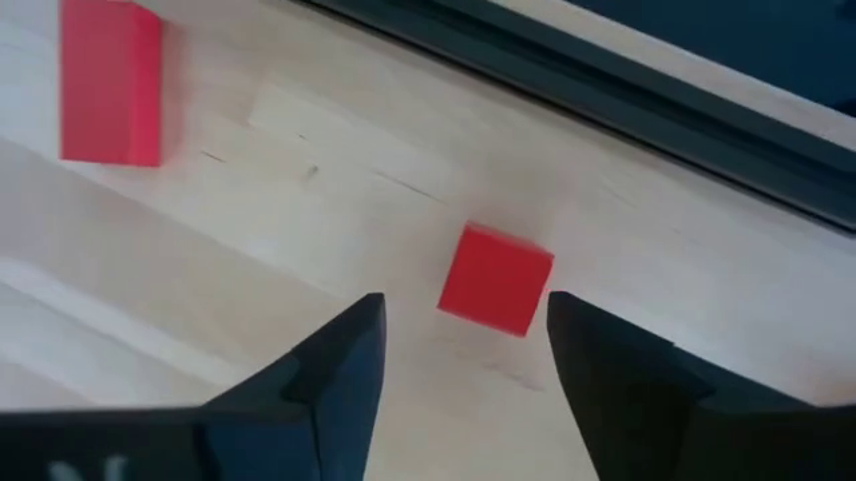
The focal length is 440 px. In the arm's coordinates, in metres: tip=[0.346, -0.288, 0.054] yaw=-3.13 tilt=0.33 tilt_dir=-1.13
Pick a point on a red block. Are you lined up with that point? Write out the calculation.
Red block: pixel (500, 265)
Where the gripper would land: (473, 284)
Gap right in the image: about 0.009 m
Gap up in the image: about 0.007 m
Image right, in the arm's axes = (cos(yaw), sin(yaw)) = (cos(-3.13), sin(-3.13)) = (-1.000, -0.012)
Image up, in the arm's axes = (-sin(yaw), cos(yaw)) = (0.012, -1.000)
Move = gap right * image right + gap up * image up = 0.009 * (-1.000, -0.012) + 0.007 * (0.012, -1.000) = (-0.009, -0.007) m
New position = tip + move = (0.346, -0.288) + (-0.009, -0.007) = (0.337, -0.295) m
Length of the move = sqrt((-0.009)^2 + (-0.007)^2) = 0.011 m
Lined up (within 0.02 m)? 0.011 < 0.02, so yes
